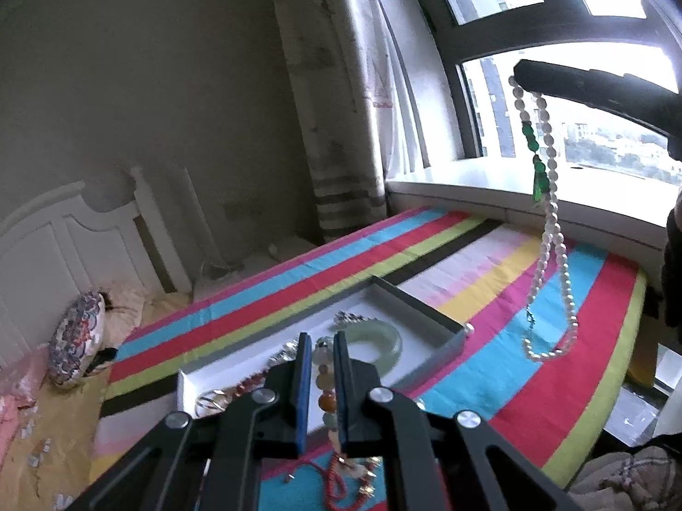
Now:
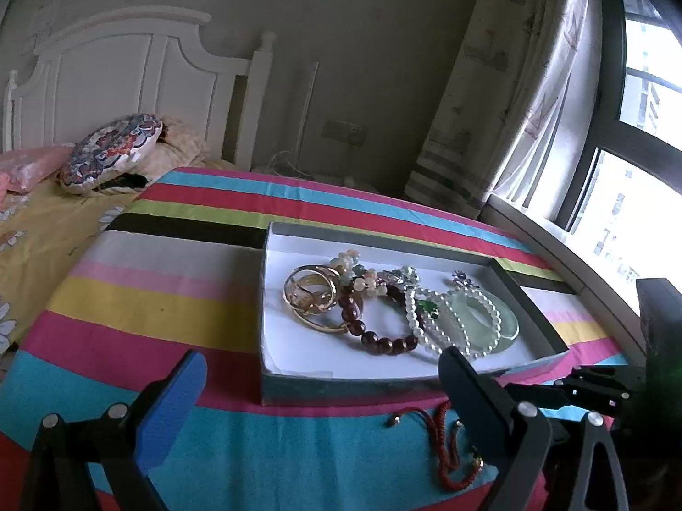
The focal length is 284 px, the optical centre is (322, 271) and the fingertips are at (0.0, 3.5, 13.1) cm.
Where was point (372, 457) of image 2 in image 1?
[278, 506]
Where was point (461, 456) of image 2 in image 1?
[348, 486]
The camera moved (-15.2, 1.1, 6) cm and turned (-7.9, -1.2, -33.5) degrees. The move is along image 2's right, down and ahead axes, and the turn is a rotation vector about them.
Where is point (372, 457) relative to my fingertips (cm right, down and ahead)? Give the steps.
In image 1: (278, 506)
Lens distortion: too large to triangulate
Depth ≈ 13.2 cm
Right of the camera ≈ 2.8 cm
Down from the camera ≈ 10.4 cm
From the fingertips = (right, down, depth) - fingertips = (2.8, 10.4, 13.2) - (0.0, 3.5, 13.1) = (2.8, 6.9, 0.1) cm
If I closed now, would that point be between the fingertips? no
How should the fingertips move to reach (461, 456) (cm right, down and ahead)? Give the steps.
In image 1: (348, 486)
Lens distortion: too large to triangulate
Depth ≈ 13.6 cm
Right of the camera ≈ 8.9 cm
Down from the camera ≈ 11.8 cm
From the fingertips = (right, down, depth) - fingertips = (8.9, 11.8, 13.6) - (0.0, 3.5, 13.1) = (8.9, 8.3, 0.5) cm
If I closed now, would that point be between the fingertips? no
